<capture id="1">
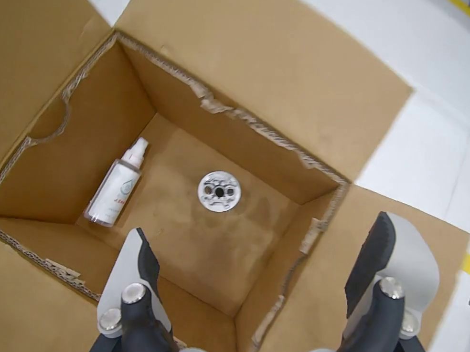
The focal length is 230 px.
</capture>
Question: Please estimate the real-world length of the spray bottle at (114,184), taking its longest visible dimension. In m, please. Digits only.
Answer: 0.137

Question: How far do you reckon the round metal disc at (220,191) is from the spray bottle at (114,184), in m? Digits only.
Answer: 0.146

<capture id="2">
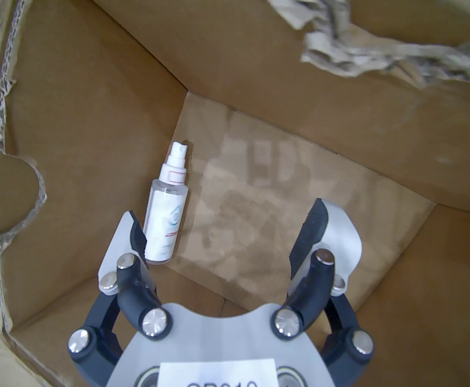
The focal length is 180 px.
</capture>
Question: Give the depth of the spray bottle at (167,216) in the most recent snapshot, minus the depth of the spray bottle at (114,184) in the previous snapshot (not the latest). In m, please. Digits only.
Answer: -0.117

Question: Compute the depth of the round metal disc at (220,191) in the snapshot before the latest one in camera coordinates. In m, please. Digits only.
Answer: 0.333

